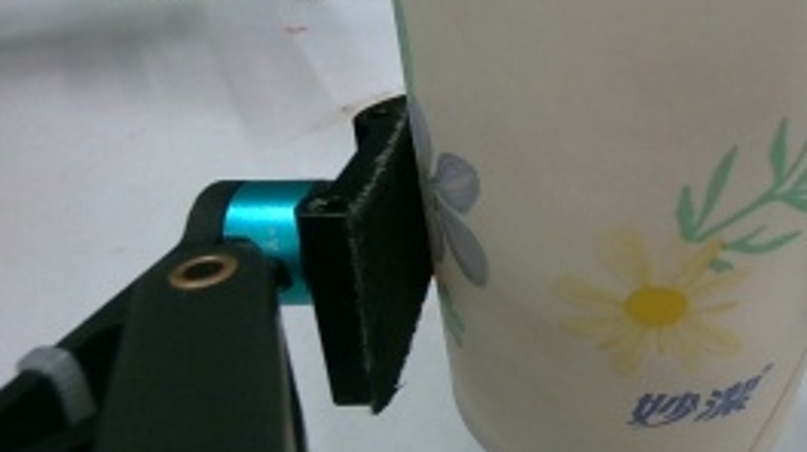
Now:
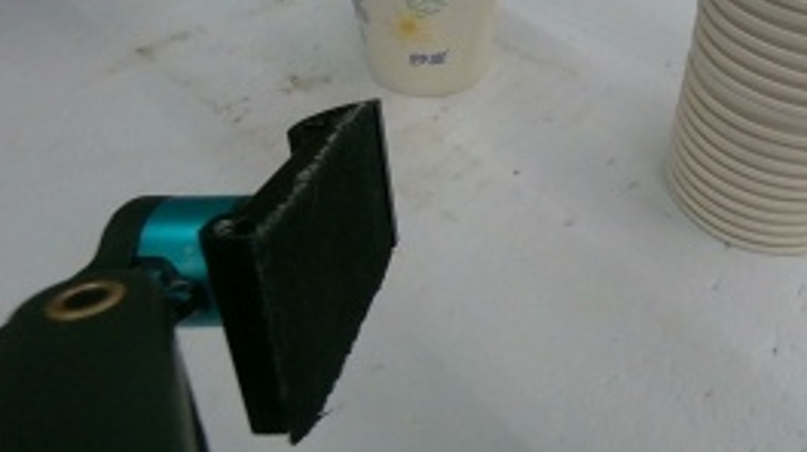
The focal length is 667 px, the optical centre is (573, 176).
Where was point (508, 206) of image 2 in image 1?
hidden
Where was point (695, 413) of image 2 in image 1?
out of view
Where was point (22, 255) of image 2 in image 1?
hidden
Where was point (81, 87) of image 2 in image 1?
[286, 142]
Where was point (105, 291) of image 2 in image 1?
on the gripper
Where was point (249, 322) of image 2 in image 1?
on the gripper
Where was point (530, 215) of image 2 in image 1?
hidden
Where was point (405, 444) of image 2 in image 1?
out of view
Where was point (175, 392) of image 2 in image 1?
on the gripper
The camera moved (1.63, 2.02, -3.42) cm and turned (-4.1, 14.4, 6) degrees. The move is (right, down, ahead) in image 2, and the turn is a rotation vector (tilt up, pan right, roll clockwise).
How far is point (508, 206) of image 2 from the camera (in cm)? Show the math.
In image 1: hidden, so can't triangulate
Depth by eye: about 24.0 cm
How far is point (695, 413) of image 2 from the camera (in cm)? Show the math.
In image 1: out of view, so can't triangulate
Depth by eye: about 18.5 cm
